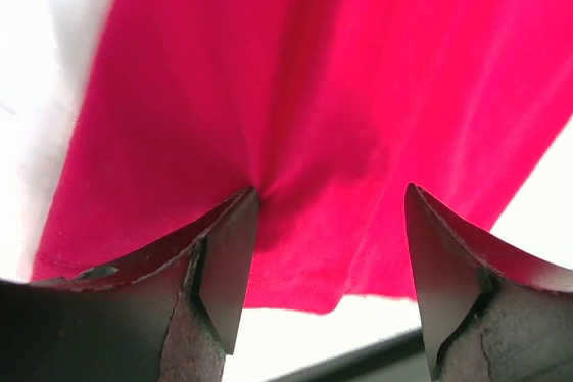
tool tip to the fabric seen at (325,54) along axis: 2.9 centimeters
